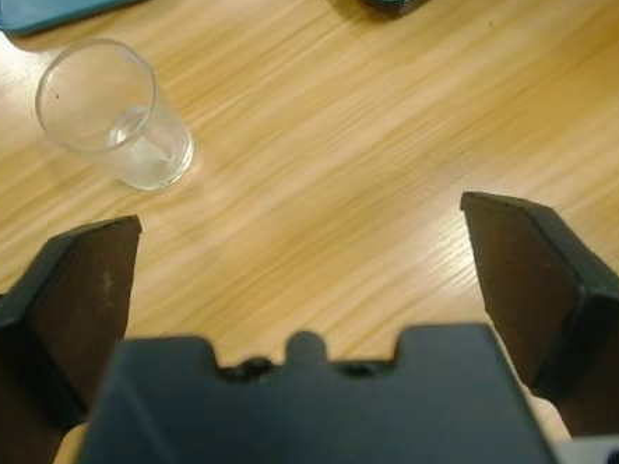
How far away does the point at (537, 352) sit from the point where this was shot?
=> About 85 millimetres.
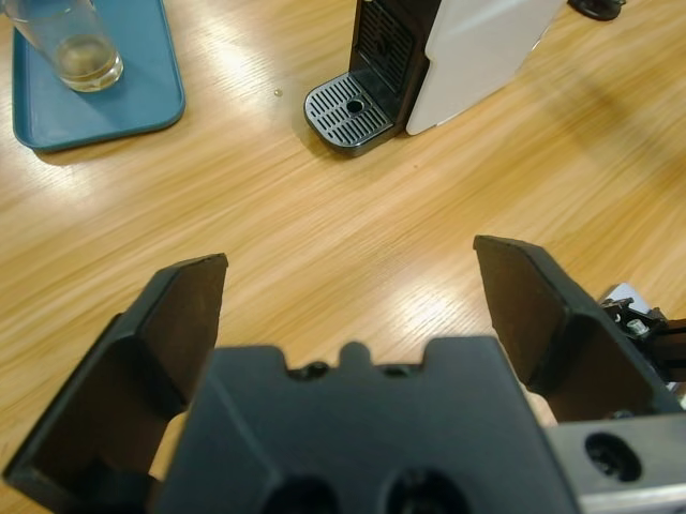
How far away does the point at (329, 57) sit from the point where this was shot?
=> About 392 millimetres.
